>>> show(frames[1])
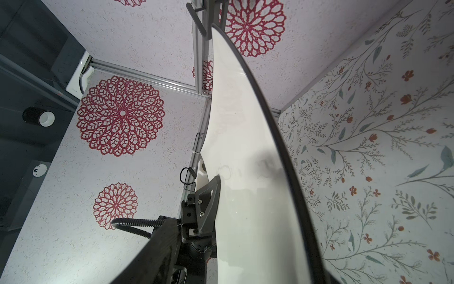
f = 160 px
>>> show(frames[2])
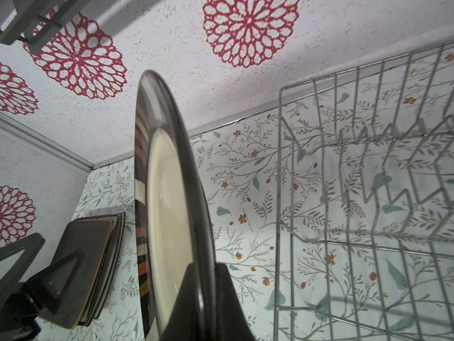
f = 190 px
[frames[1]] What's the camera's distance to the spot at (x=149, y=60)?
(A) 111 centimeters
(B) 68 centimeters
B
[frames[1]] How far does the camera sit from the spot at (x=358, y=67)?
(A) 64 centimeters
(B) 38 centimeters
B
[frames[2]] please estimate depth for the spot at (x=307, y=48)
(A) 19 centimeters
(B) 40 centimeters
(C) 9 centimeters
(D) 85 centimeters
B
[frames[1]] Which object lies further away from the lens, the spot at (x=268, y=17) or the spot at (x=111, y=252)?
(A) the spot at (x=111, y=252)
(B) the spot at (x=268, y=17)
A
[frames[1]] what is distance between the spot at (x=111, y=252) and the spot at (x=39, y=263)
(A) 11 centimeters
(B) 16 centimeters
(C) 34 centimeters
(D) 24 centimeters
D
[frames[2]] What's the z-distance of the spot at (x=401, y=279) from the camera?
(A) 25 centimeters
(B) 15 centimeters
A
